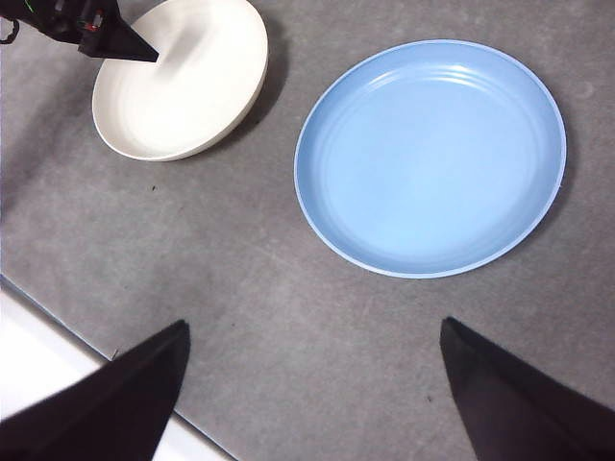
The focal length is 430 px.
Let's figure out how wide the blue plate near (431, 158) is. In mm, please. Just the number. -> 199
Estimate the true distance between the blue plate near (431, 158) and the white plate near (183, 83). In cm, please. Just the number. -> 27.6
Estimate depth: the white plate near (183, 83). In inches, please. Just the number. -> 18.1
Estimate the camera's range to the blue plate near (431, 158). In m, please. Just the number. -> 0.349
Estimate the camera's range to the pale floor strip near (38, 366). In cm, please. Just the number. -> 39.7
